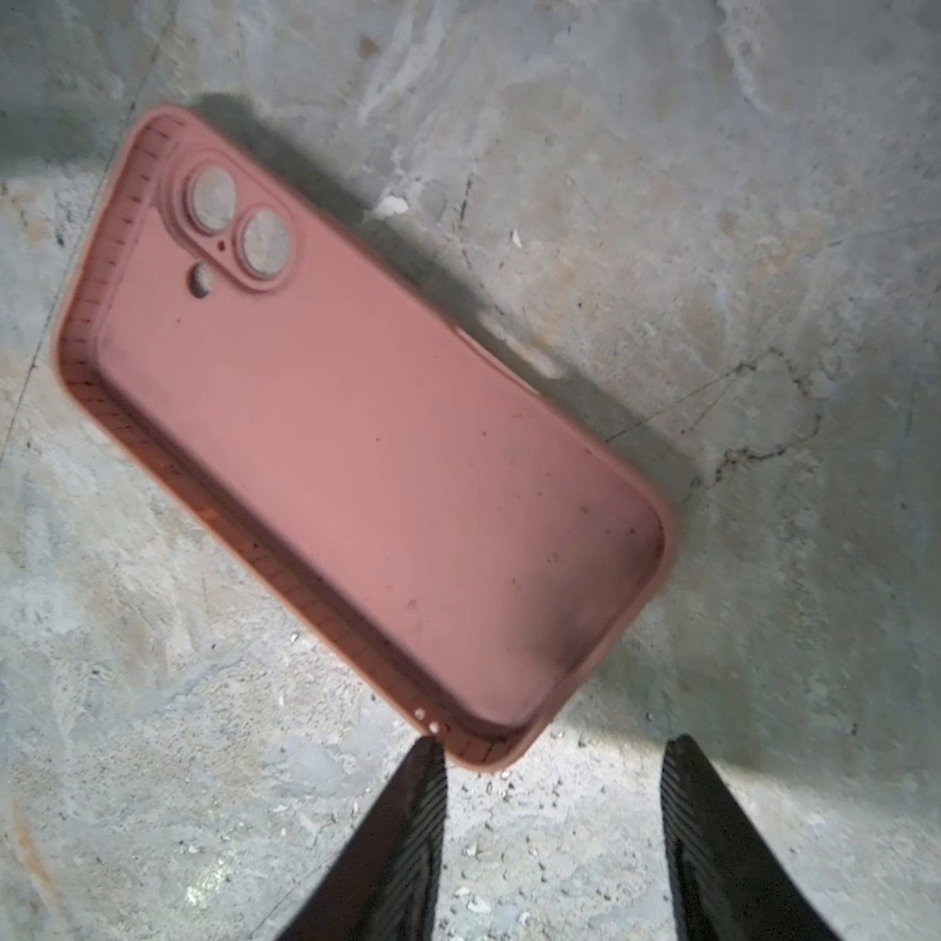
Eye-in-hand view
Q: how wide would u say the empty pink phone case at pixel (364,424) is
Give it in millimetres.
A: Approx. 75 millimetres.
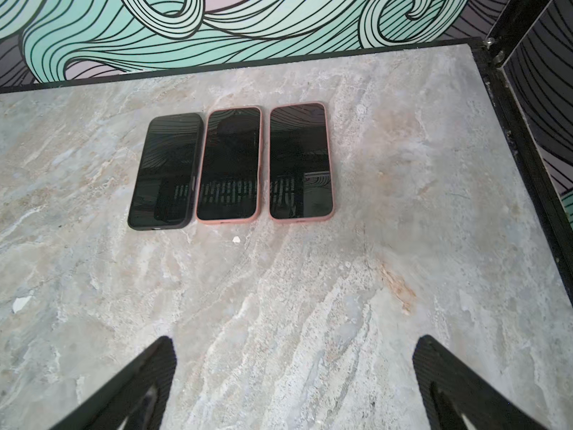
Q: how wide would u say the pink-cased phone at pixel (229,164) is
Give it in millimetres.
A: Approx. 74 millimetres.
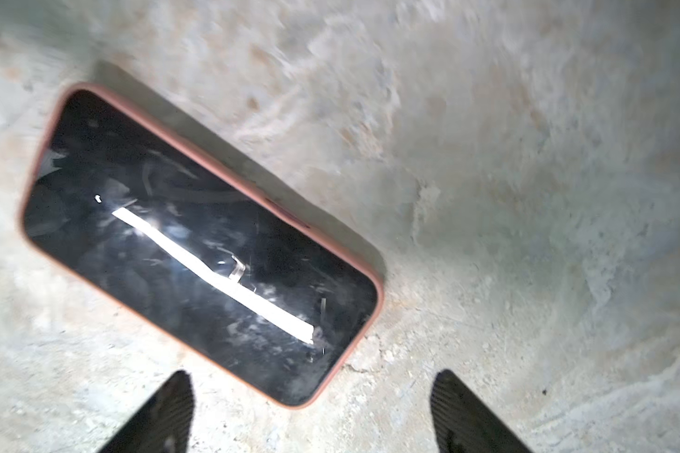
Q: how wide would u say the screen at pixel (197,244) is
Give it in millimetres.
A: Approx. 75 millimetres.
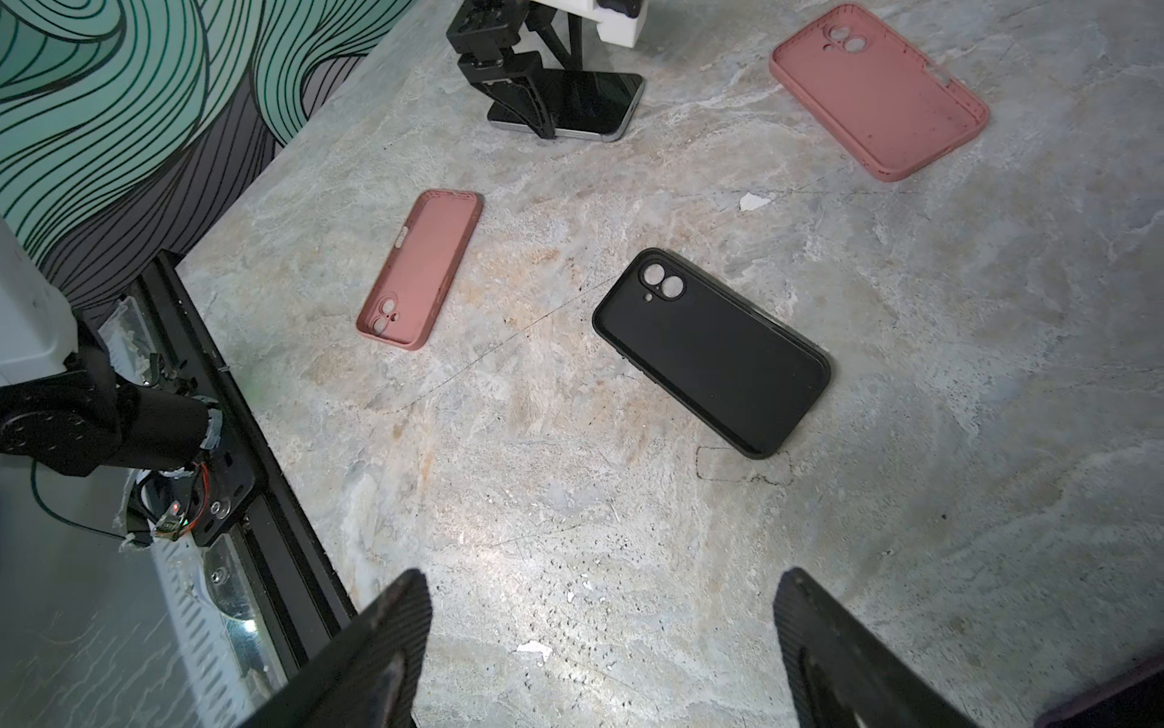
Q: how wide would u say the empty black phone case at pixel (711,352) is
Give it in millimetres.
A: Approx. 80 millimetres.
